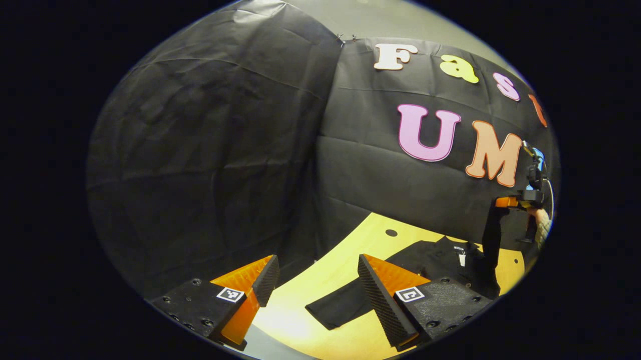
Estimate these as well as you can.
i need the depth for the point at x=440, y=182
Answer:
The camera sees the point at x=440, y=182 at a depth of 60.6 centimetres.
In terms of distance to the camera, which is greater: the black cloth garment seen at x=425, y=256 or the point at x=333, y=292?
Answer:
Seen from the camera, of the black cloth garment seen at x=425, y=256 and the point at x=333, y=292 the further one is the black cloth garment seen at x=425, y=256.
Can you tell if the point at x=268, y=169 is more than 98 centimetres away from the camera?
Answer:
nope
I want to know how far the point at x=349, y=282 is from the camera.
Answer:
Relative to the camera, the point at x=349, y=282 sits at a depth of 30.2 centimetres.
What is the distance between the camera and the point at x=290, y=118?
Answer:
The point at x=290, y=118 lies at roughly 65.4 centimetres from the camera.
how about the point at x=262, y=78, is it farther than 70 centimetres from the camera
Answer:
nope
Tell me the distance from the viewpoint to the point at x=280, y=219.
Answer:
The distance between the lens and the point at x=280, y=219 is 79.2 centimetres.
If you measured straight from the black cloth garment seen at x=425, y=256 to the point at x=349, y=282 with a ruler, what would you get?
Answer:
Between the black cloth garment seen at x=425, y=256 and the point at x=349, y=282, the distance is 29.1 centimetres.
